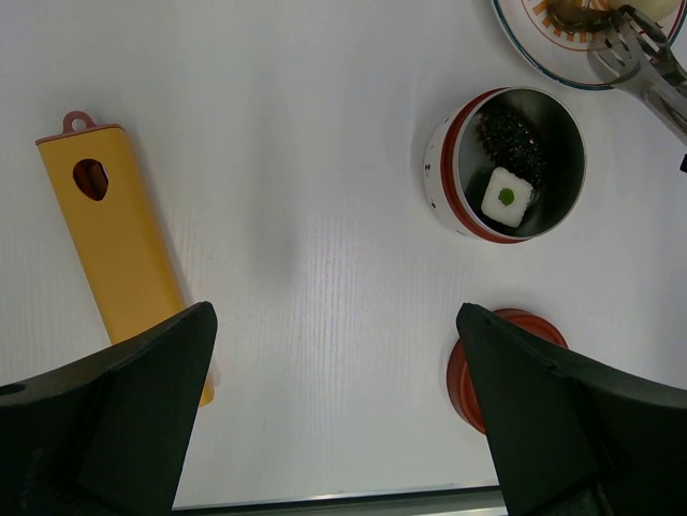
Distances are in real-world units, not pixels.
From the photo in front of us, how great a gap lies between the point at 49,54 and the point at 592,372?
0.350m

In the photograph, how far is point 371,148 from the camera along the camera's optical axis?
1.083 ft

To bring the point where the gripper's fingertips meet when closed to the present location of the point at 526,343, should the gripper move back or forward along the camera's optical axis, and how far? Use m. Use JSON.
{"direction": "back", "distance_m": 0.044}

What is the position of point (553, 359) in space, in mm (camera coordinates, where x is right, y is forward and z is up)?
(47, 94, -22)

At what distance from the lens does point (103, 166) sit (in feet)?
0.873

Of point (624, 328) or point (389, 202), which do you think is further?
point (624, 328)

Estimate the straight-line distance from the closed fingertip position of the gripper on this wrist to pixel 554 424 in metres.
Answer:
0.079

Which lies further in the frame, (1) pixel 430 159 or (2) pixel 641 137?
(2) pixel 641 137

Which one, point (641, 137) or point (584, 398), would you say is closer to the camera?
point (584, 398)

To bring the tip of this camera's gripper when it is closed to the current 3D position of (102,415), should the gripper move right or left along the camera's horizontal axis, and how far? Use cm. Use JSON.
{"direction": "left", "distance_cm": 4.5}

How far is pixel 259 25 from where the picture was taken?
0.303 meters

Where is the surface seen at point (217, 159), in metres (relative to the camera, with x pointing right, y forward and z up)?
(-0.093, 0.305, 0.075)

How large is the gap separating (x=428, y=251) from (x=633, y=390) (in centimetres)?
27.7

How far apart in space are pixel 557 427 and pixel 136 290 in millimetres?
266

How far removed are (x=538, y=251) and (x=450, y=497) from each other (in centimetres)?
23.6

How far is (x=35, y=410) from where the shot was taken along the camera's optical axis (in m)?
0.062

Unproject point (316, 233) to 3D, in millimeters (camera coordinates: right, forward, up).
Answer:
(-23, 326, 22)

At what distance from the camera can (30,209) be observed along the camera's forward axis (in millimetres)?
280

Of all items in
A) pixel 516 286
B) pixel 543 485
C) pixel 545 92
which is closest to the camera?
pixel 543 485

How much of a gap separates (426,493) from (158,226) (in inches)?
12.55

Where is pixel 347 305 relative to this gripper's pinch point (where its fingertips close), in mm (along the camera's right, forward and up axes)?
(4, 189, -16)

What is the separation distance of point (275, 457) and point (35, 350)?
0.629 ft

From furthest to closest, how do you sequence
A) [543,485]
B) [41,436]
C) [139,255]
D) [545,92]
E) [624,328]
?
[624,328], [545,92], [139,255], [543,485], [41,436]

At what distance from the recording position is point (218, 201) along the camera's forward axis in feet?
1.010

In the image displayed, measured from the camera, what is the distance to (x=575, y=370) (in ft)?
0.288

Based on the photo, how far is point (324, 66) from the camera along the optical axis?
31.6cm

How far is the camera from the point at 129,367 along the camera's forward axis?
0.090 metres
